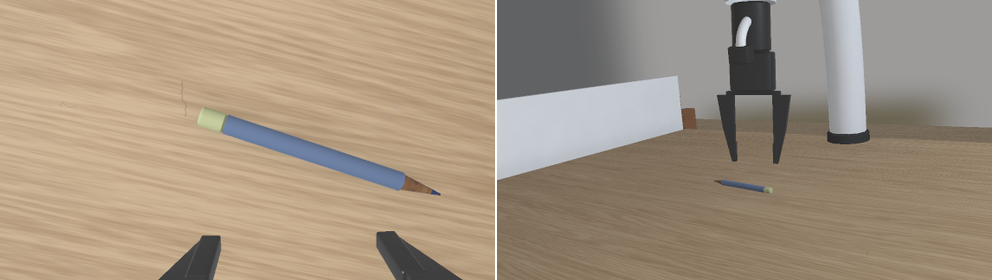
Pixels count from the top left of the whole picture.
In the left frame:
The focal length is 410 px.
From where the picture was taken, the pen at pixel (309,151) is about 183mm away.
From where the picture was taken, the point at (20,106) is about 191mm away.
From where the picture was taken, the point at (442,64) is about 185mm away.
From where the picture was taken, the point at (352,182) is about 194mm away.
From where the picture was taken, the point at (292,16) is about 184mm away.
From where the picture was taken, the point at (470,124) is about 189mm away.
